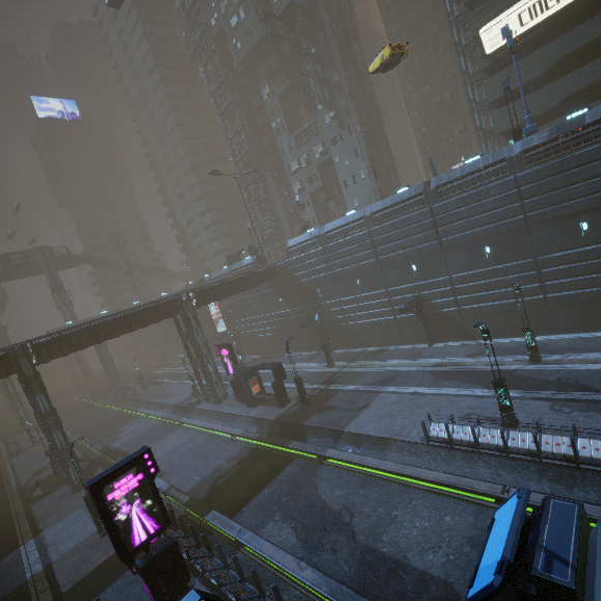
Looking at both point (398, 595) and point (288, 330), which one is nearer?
point (398, 595)

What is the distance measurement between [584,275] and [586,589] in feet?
76.6

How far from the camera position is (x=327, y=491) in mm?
17759

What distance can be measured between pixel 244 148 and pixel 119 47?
46539 mm

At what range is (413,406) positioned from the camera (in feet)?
70.6

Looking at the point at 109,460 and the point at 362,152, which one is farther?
the point at 362,152

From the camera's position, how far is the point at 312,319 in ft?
124

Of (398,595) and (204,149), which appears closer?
(398,595)

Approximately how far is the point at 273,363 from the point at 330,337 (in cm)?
1279

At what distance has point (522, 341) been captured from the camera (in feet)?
84.4

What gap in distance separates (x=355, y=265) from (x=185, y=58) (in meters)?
71.5

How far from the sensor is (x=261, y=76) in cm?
5242

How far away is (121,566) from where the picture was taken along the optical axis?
607 inches

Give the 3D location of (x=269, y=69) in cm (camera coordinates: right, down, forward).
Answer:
(-469, -3471, 5106)

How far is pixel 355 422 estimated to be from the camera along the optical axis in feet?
71.4

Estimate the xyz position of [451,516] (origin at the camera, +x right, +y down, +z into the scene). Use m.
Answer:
(6.36, 9.11, 13.94)

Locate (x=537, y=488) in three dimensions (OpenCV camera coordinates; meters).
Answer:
(9.67, 7.71, 13.71)

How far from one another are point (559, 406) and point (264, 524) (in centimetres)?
1618

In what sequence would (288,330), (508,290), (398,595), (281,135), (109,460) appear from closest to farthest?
(398,595)
(508,290)
(109,460)
(288,330)
(281,135)

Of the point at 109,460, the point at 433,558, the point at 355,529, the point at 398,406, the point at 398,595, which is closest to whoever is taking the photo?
the point at 398,595

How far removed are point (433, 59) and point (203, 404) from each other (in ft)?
226

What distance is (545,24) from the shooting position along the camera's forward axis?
29256mm

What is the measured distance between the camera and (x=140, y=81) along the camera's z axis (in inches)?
2871
